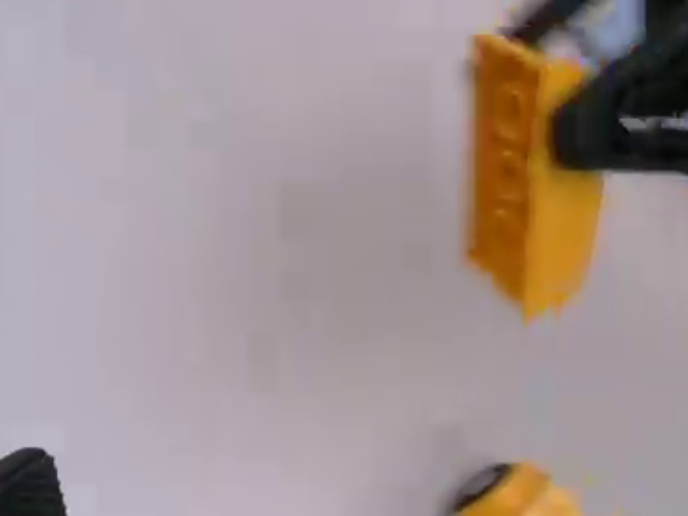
**Question:** what is distance of the spot at (x=490, y=371) to the camera
**Answer:** ~349 millimetres.

**Question:** what is distance of the spot at (x=218, y=346) to the camera
**Answer:** ~297 millimetres.

**Question:** what is distance of the spot at (x=482, y=109) to the camera
**Answer:** ~159 millimetres.

**Question:** what is distance of the spot at (x=635, y=322) to the camera
**Answer:** ~411 millimetres.

**Question:** what is distance of the spot at (x=171, y=350) to the camera
**Answer:** ~289 millimetres.

**Question:** what is distance of the spot at (x=65, y=199) to the camera
**Answer:** ~300 millimetres.

**Question:** i need the depth for the spot at (x=241, y=165)
**Answer:** ~346 millimetres.

